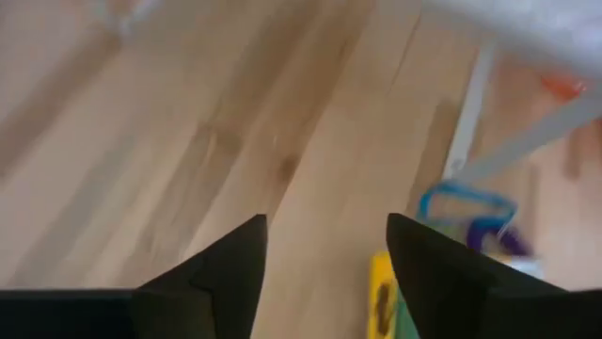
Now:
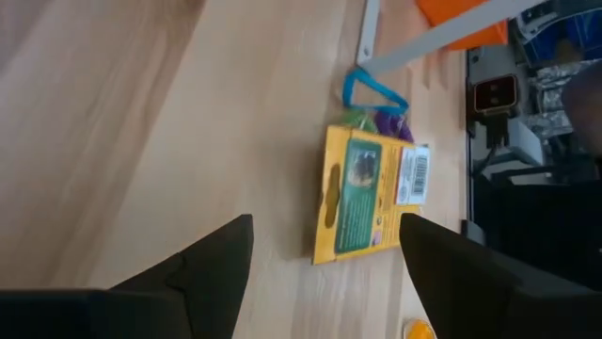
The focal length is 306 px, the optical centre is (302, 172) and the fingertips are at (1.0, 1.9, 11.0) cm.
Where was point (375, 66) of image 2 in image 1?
[468, 175]
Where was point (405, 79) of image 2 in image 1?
[527, 177]
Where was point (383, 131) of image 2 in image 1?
[474, 245]
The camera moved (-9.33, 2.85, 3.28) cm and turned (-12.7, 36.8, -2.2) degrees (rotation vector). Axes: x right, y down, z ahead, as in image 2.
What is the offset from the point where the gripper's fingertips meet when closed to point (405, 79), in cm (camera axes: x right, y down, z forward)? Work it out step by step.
Same point in image 1: (527, 177)
Lens distortion: small
Corrected for the turn = (527, 177) rotated by (12.7, -36.8, 2.2) degrees = (301, 116)
Parallax in x = 301 - 405 = -104 px
Pixels from centre = 301 - 302 = -1 px
Depth = (focal length * move right - pixels from centre * move ahead) / parallax = (306 * (-9.33) - (-1) * 3.28) / (-104) = (-2854.98 - (-3.28)) / (-104) = -2851.7 / (-104) = 27.4 cm
Right of the camera = (x - centre x) * depth / focal length = (405 - 302) * 27.4 / 306 = 9.2 cm
Down from the camera = (y - centre y) * depth / focal length = (79 - 172) * 27.4 / 306 = -8.3 cm
From the fingertips = (right, down, depth) - fingertips = (9.2, -8.3, 27.4) - (1.0, 1.9, 11.0) = (8.2, -10.2, 16.4) cm
Between the fingers? no
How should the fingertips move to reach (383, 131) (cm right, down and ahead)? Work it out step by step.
Same point in image 1: (474, 245)
Lens distortion: small
Corrected for the turn = (474, 245) rotated by (12.7, -36.8, 2.2) degrees = (259, 171)
Parallax in x = 259 - 383 = -124 px
Pixels from centre = 259 - 302 = -43 px
Depth = (focal length * move right - pixels from centre * move ahead) / parallax = (306 * (-9.33) - (-43) * 3.28) / (-124) = (-2854.98 - (-141.04)) / (-124) = -2713.94 / (-124) = 21.9 cm
Right of the camera = (x - centre x) * depth / focal length = (383 - 302) * 21.9 / 306 = 5.8 cm
Down from the camera = (y - centre y) * depth / focal length = (131 - 172) * 21.9 / 306 = -2.9 cm
From the fingertips = (right, down, depth) - fingertips = (5.8, -2.9, 21.9) - (1.0, 1.9, 11.0) = (4.8, -4.8, 10.9) cm
Between the fingers? no
